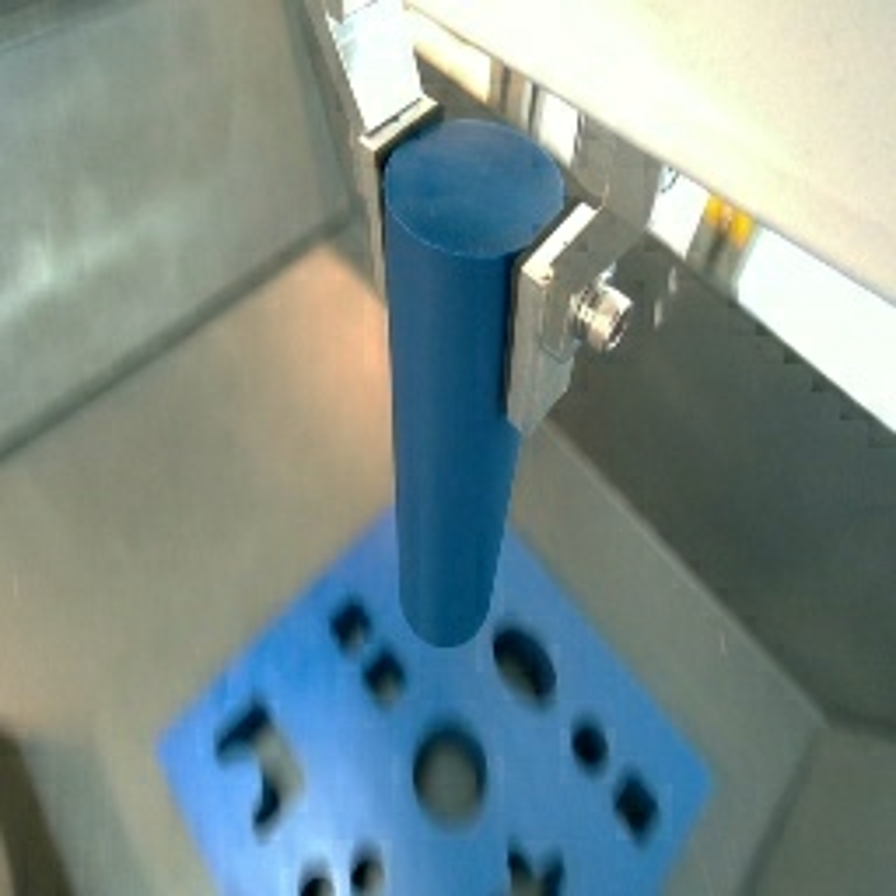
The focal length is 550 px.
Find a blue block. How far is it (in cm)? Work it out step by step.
Position in the image: (586, 789)
Edge pixels: (190, 705), (652, 705)
Size in the image = 652 − 190 = 462 px
Real size ≈ 27.5 cm
Distance from the camera = focal length × real size / size in the image = 550 × 27.5 / 462 = 32.7 cm
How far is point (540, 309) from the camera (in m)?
0.109
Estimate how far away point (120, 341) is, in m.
0.481
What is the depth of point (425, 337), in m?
0.124
